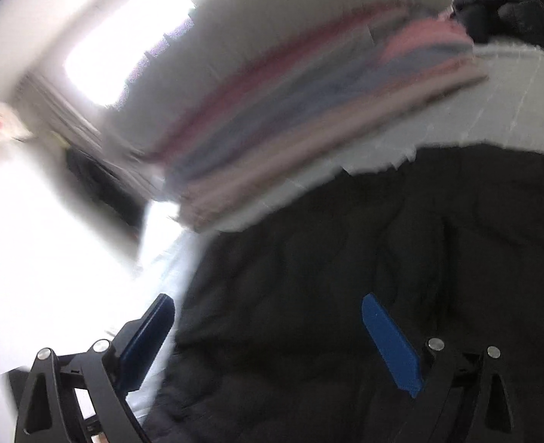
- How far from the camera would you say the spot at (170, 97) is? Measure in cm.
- 31.6 cm.
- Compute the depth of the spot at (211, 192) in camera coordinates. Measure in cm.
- 42.7 cm.
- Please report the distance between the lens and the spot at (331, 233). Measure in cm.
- 24.7 cm.
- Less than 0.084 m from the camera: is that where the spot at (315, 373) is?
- No.
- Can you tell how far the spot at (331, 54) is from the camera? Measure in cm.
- 27.3 cm.
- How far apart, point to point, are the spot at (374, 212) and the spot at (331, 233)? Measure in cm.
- 5.2 cm.
